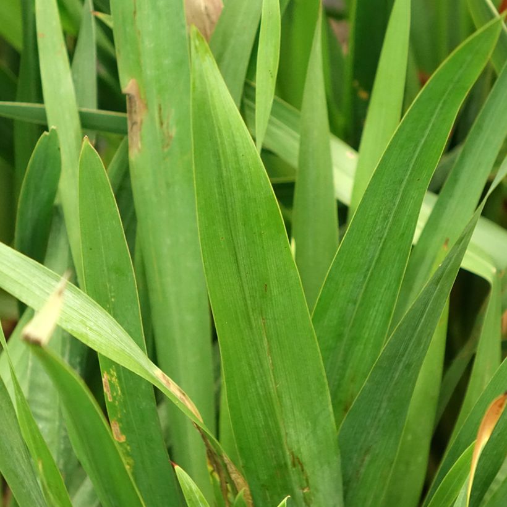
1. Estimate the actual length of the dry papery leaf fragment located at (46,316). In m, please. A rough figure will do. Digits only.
0.03
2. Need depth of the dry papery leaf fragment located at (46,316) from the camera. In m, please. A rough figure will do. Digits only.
0.39
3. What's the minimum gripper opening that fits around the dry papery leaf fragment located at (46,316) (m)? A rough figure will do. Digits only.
0.01
